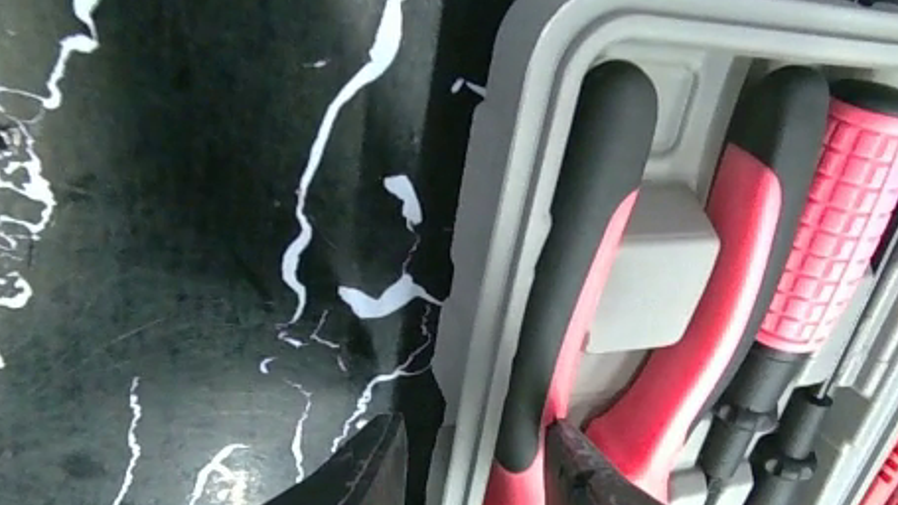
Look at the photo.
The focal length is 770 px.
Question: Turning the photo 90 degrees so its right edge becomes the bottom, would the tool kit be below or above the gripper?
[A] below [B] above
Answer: [A]

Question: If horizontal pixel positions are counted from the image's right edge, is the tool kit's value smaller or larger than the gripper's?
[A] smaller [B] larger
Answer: [A]

